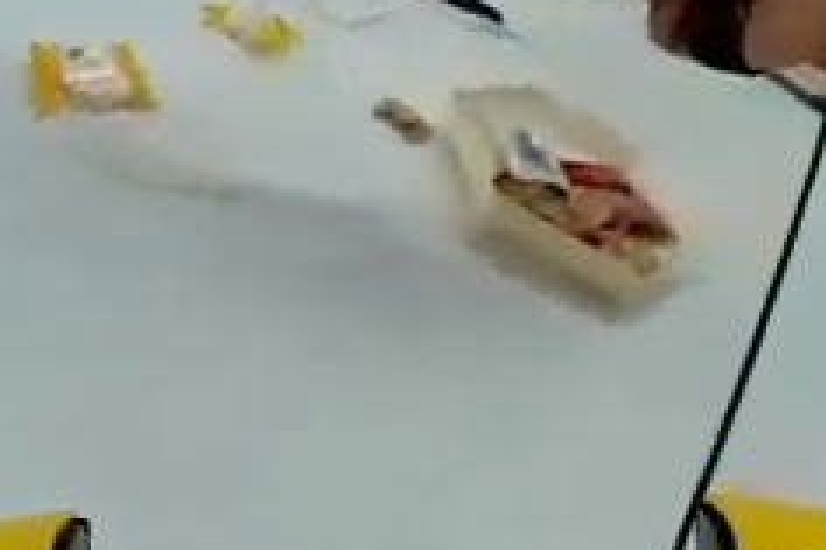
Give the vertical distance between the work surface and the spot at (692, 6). 0.201 meters
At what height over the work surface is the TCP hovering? 0.149 meters
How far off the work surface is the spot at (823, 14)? 0.234 meters
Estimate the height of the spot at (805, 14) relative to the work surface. 0.229 meters
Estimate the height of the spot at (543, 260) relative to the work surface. 0.000 meters
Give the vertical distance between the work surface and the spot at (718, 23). 0.202 meters
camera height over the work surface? 0.254 meters
